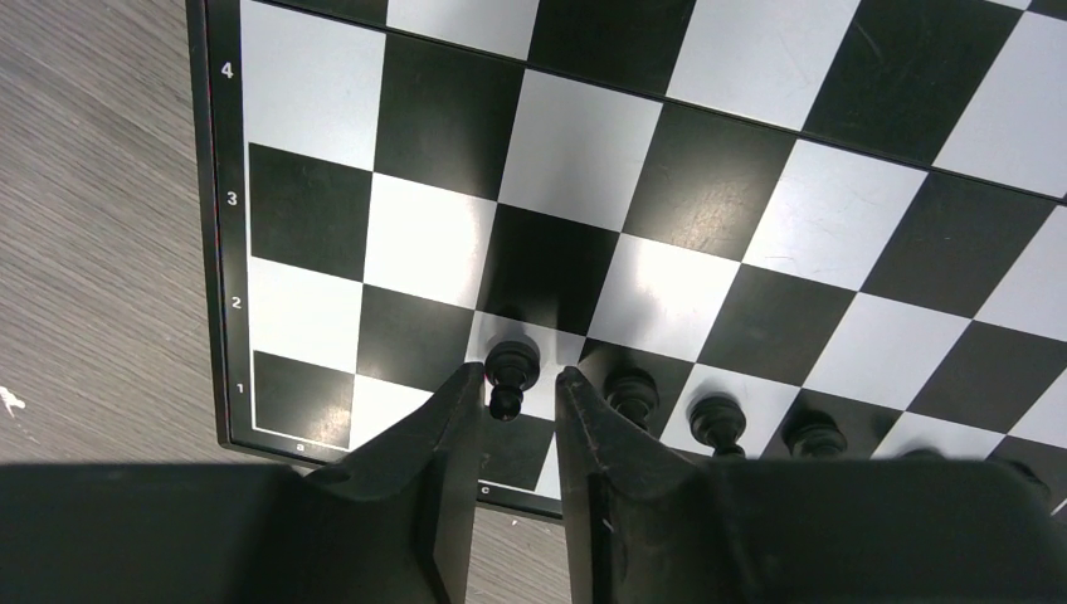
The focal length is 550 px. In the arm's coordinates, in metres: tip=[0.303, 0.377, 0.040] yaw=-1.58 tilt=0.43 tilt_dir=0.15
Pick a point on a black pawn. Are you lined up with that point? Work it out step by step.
Black pawn: at (510, 365)
Where the gripper would land: (515, 374)
Offset right in the picture ≈ -0.002 m
Offset up in the picture ≈ 0.001 m
Picture right, in the arm's axes = (cos(yaw), sin(yaw)) = (cos(-1.58), sin(-1.58)) = (-0.009, -1.000)
Picture up, in the arm's axes = (-sin(yaw), cos(yaw)) = (1.000, -0.009)
Move = offset right × picture right + offset up × picture up = -0.002 × (-0.009, -1.000) + 0.001 × (1.000, -0.009) = (0.001, 0.002) m
Goal = tip + move = (0.303, 0.377) + (0.001, 0.002) = (0.304, 0.379) m
Length of the move = √(0.001² + 0.002²) = 0.002 m
Lined up (within 0.02 m)? 0.002 < 0.02, so yes
